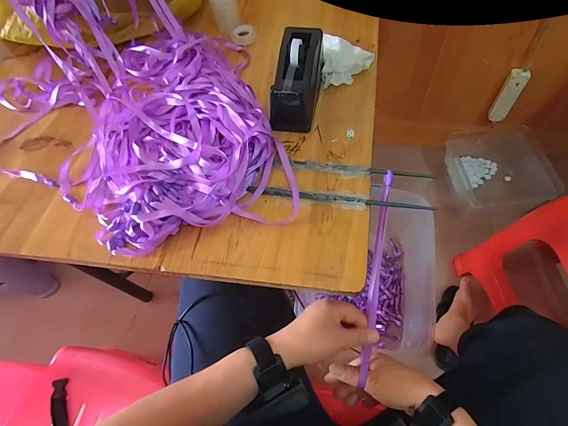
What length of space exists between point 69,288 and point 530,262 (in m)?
1.684

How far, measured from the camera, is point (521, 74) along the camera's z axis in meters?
0.945

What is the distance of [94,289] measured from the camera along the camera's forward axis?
51.07 inches

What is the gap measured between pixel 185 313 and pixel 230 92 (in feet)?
1.189

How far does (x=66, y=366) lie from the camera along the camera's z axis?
76.8 centimetres

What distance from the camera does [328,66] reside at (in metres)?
0.502

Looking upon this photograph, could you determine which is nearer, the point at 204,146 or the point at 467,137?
the point at 204,146

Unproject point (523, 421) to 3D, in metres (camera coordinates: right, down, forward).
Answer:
(0.338, 0.293, 0.417)

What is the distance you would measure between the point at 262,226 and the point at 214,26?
0.445 metres

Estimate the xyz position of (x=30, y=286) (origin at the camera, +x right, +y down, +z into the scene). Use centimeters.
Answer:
(-85.8, 25.2, 117.3)

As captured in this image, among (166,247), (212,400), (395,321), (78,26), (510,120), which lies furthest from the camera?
(510,120)

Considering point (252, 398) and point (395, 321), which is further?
point (395, 321)

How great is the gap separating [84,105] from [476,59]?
107.3cm

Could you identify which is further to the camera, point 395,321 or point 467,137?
point 467,137

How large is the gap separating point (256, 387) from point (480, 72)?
113.7 cm

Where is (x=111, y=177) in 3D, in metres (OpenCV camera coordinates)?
(-0.221, -0.046, 0.434)

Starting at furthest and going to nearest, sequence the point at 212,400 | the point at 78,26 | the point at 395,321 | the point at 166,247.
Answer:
the point at 395,321 → the point at 78,26 → the point at 166,247 → the point at 212,400

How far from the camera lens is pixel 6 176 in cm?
48.2

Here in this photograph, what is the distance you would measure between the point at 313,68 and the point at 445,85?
2.704 feet

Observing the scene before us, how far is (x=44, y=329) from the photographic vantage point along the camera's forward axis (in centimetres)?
123.5

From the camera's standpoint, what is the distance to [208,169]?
16.35 inches

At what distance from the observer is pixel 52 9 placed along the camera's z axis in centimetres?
50.3

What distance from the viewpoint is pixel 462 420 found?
1.115ft
